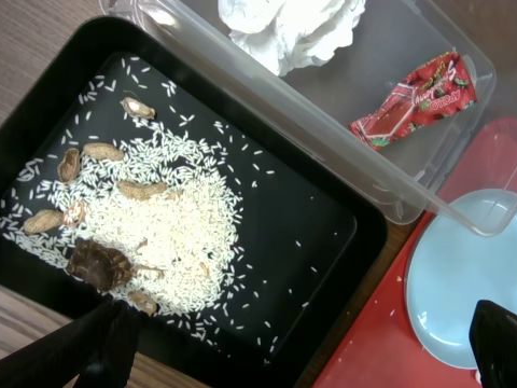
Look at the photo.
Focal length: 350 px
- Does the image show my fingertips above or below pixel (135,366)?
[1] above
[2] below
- 1
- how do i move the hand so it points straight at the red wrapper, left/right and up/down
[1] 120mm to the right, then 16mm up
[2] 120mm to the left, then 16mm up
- 1
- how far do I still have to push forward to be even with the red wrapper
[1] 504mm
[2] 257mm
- 2
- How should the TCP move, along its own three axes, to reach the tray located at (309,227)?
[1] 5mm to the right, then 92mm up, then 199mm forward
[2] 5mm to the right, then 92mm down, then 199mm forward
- 2
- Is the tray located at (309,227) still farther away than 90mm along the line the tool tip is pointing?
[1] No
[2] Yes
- 2
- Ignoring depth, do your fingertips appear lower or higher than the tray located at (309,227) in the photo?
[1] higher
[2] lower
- 2
